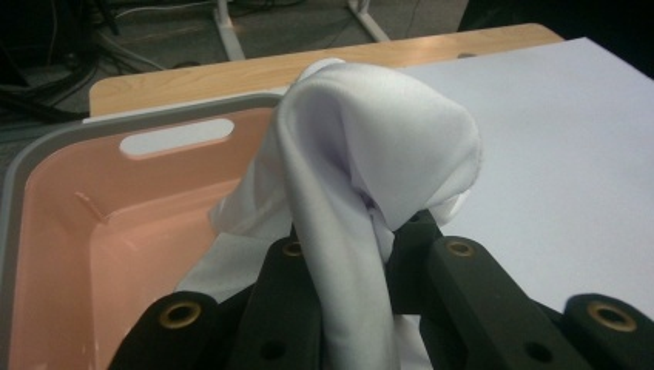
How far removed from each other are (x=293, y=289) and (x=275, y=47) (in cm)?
167.5

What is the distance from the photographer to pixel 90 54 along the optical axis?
1.326 metres

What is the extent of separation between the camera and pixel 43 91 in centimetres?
117.8

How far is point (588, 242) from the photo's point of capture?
0.324m

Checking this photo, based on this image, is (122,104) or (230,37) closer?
(122,104)

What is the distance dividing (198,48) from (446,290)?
5.569 ft

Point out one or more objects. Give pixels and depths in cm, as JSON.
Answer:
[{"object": "salmon-pink basket", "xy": [116, 224], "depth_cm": 27.4}]

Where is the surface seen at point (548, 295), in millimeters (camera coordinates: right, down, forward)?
(190, 94, 286)

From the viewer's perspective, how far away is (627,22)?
1001 millimetres

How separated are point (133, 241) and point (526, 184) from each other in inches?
15.32

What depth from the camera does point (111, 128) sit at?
23.1 centimetres

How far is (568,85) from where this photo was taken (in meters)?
0.502

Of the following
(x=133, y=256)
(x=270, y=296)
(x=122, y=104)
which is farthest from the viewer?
(x=122, y=104)

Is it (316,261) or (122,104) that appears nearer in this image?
(316,261)

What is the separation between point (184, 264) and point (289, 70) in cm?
31.4

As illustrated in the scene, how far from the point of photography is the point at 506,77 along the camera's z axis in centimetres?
49.3

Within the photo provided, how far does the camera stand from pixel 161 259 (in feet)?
0.859

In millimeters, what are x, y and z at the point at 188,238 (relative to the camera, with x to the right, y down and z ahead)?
(-114, 43, 276)
